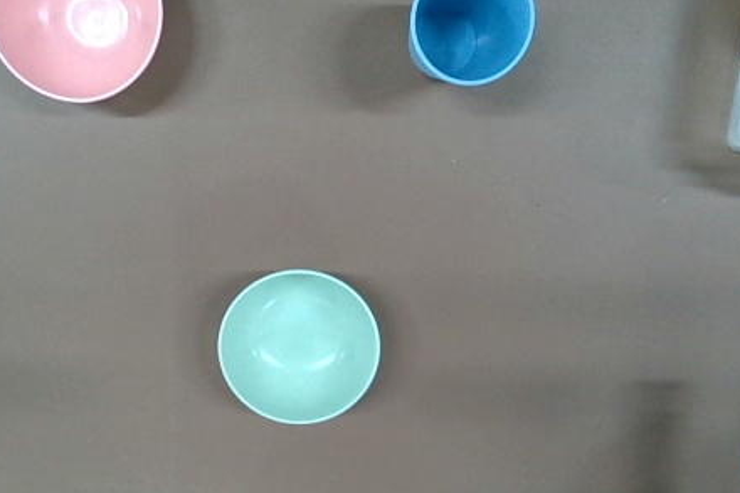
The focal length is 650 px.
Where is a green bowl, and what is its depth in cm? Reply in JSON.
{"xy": [300, 340], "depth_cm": 58.9}
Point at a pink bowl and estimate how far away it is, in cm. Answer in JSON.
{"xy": [73, 9], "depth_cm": 52.1}
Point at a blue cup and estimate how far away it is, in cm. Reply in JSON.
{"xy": [473, 9], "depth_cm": 49.7}
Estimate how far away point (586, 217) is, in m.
0.566
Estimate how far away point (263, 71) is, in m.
0.541
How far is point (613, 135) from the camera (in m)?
0.549
